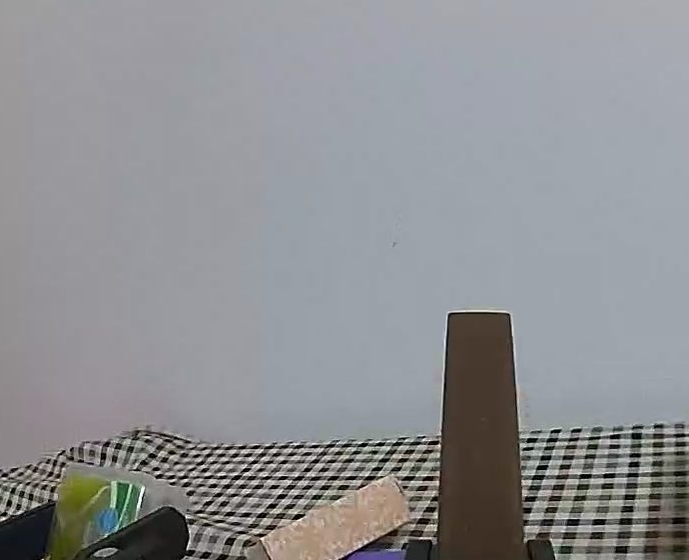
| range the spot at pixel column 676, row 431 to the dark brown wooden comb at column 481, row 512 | 28.5 centimeters |
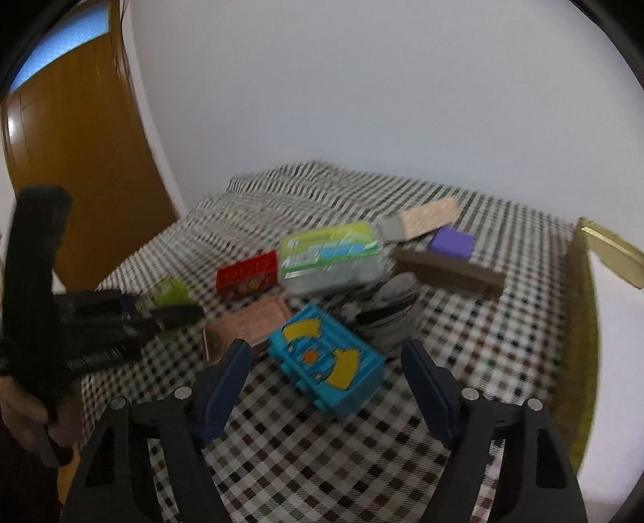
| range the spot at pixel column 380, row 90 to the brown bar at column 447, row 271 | 32.0 centimeters |
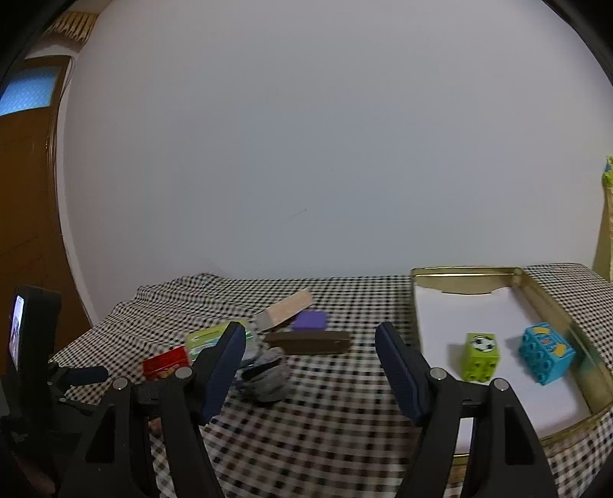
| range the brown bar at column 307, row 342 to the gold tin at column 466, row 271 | 27.7 centimeters |
